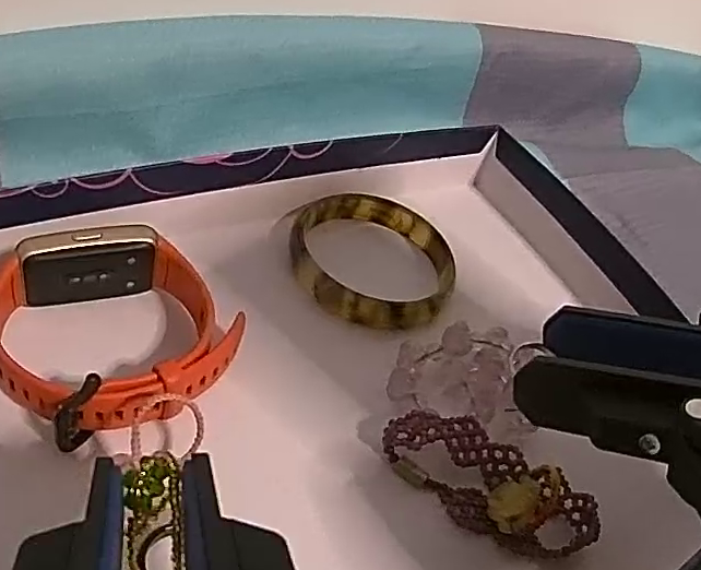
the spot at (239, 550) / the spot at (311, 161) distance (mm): 175
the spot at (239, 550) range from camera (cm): 9
